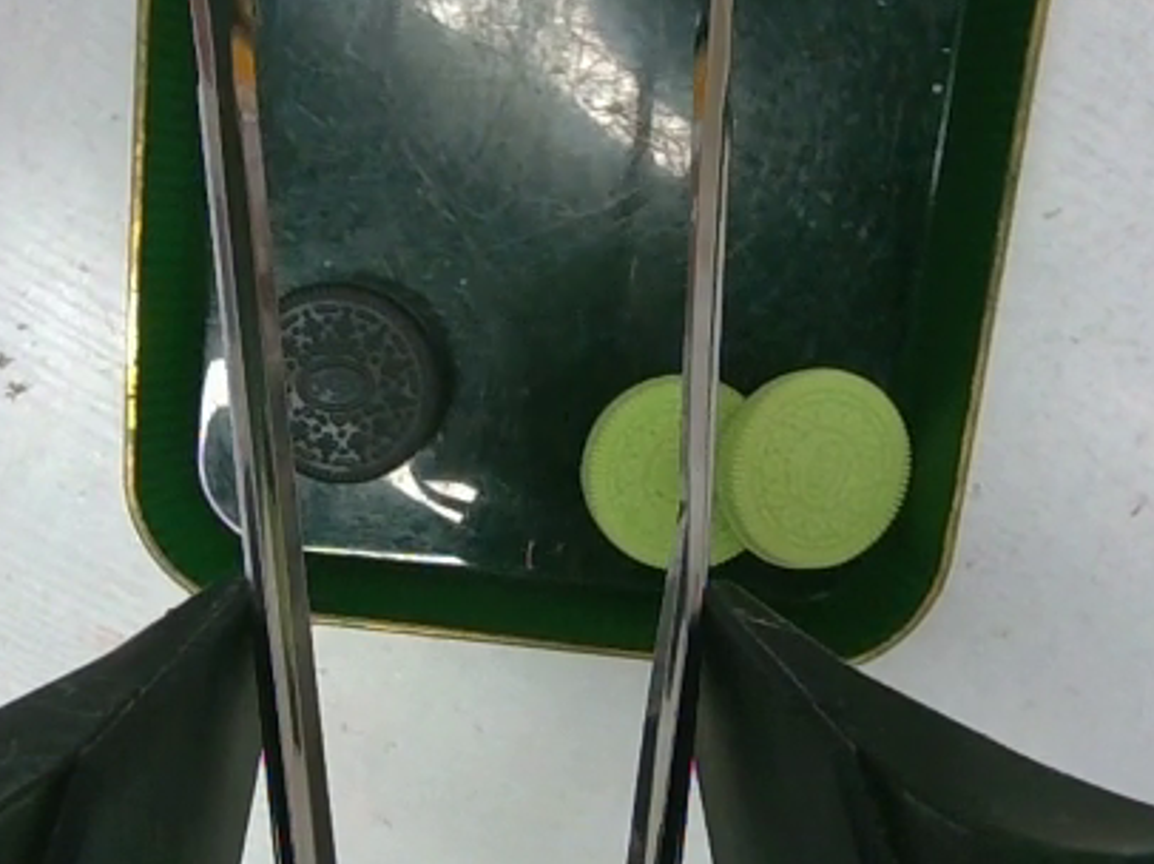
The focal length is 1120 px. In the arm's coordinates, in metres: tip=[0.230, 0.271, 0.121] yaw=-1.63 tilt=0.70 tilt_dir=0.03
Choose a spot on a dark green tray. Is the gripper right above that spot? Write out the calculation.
Dark green tray: at (478, 18)
Spot straight below the gripper: (522, 454)
Gap right in the picture ≈ -0.011 m
Gap up in the picture ≈ 0.098 m
Picture right, in the arm's axes = (cos(yaw), sin(yaw)) = (cos(-1.63), sin(-1.63)) = (-0.059, -0.998)
Picture up, in the arm's axes = (-sin(yaw), cos(yaw)) = (0.998, -0.059)
Move = gap right × picture right + gap up × picture up = -0.011 × (-0.059, -0.998) + 0.098 × (0.998, -0.059) = (0.098, 0.005) m
New position = tip + move = (0.230, 0.271) + (0.098, 0.005) = (0.328, 0.276) m
Length of the move = √(0.098² + 0.005²) = 0.098 m
Lined up (within 0.02 m)? 0.098 ≥ 0.02, so no
